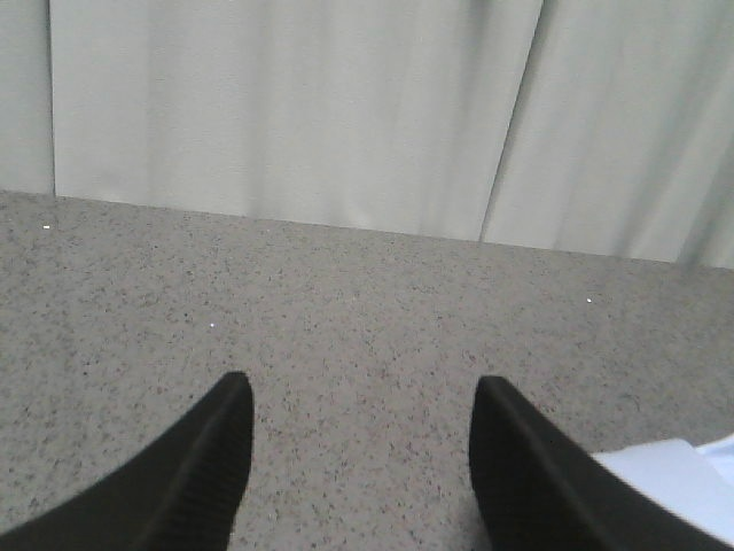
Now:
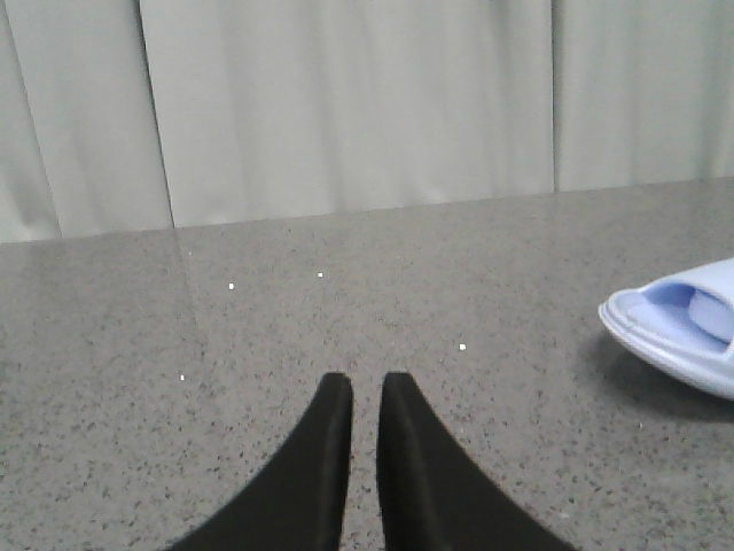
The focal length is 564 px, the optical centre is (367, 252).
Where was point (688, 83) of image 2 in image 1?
[633, 162]
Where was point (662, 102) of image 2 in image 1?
[603, 175]
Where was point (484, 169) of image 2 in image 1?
[416, 203]
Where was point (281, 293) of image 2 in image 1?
[160, 346]
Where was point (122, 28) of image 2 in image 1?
out of view
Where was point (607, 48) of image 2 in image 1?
[568, 113]
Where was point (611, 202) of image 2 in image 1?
[530, 272]
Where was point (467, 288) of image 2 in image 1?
[366, 383]
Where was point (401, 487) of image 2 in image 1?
on the gripper
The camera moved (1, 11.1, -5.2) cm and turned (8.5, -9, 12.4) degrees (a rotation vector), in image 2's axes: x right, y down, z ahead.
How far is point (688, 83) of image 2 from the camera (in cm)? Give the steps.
Match in image 1: (633, 162)
Lens distortion: small
Without the rotation = (633, 162) rotated by (-8.5, 9, -12.4) degrees = (724, 173)
Disparity in y = 173 − 83 = 90 px
Pixels from centre = 173 − 252 = -79 px
Depth = (focal length × move down − pixels from centre × move ahead) ÷ disparity = (564 × 11.1 − (-79) × (-5.2)) ÷ 90 = (6260.4 − 410.8) ÷ 90 = 5849.6 ÷ 90 = 65.0 cm
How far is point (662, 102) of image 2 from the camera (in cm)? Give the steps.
Match in image 1: (603, 175)
Lens distortion: small
Without the rotation = (603, 175) rotated by (-8.5, 9, -12.4) degrees = (695, 194)
Disparity in y = 194 − 102 = 92 px
Pixels from centre = 194 − 252 = -58 px
Depth = (focal length × move down − pixels from centre × move ahead) ÷ disparity = (564 × 11.1 − (-58) × (-5.2)) ÷ 92 = (6260.4 − 301.6) ÷ 92 = 5958.8 ÷ 92 = 64.8 cm
